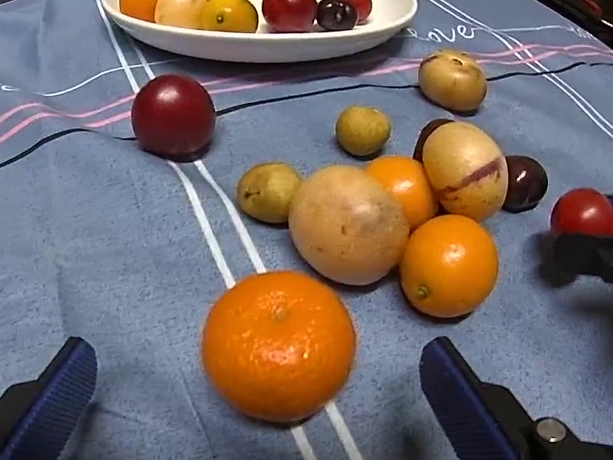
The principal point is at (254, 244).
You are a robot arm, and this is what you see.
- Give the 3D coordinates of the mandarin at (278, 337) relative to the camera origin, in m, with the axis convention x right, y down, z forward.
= 0.006, 0.031, 0.109
